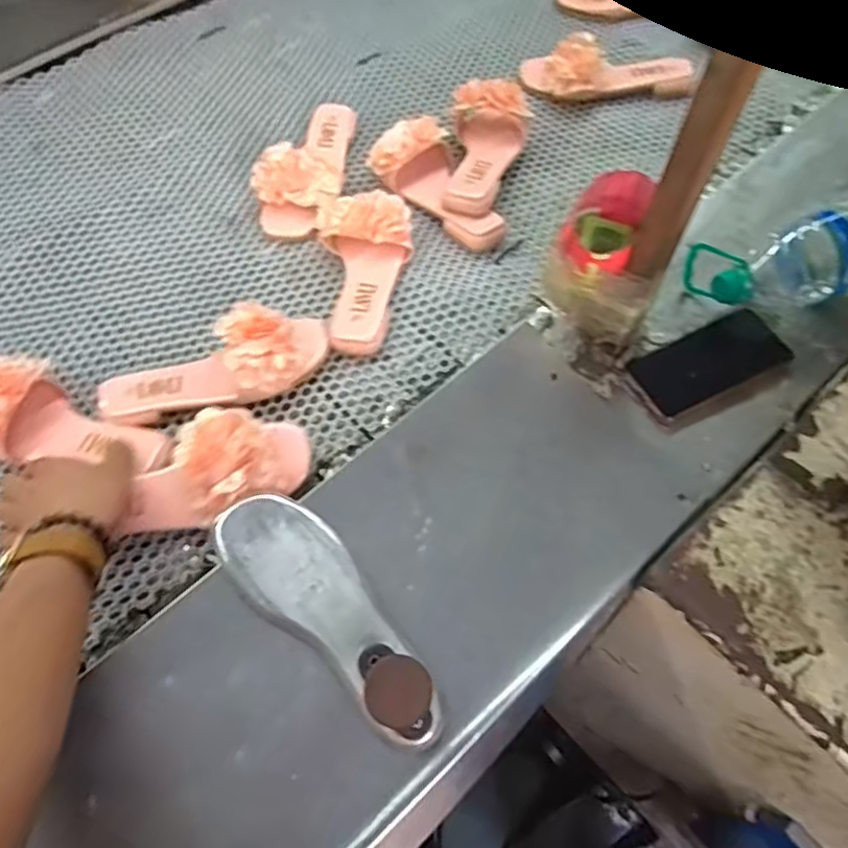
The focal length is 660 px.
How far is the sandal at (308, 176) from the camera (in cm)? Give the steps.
Edges: (350, 107), (265, 234)
Actual size across the view ~ 19.5 cm
Apparent size = sqrt((350 - 265)**2 + (234 - 107)**2) = 153 px
Depth = focal length * actual size / apparent size = 660 * 19.5 / 153 = 84.1 cm
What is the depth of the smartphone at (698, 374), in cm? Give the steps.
Edges: (641, 399), (775, 333)
Actual size across the view ~ 15.4 cm
Apparent size = sqrt((775 - 641)**2 + (399 - 333)**2) = 149 px
Depth = focal length * actual size / apparent size = 660 * 15.4 / 149 = 68.2 cm
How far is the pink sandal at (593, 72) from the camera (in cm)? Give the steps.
Edges: (518, 67), (695, 67)
Actual size across the view ~ 24.8 cm
Apparent size = 695 - 518 = 177 px
Depth = focal length * actual size / apparent size = 660 * 24.8 / 177 = 92.5 cm
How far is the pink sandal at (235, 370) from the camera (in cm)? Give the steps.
Edges: (98, 387), (329, 337)
Actual size across the view ~ 24.4 cm
Apparent size = sqrt((329 - 98)**2 + (387 - 337)**2) = 236 px
Depth = focal length * actual size / apparent size = 660 * 24.4 / 236 = 68.2 cm
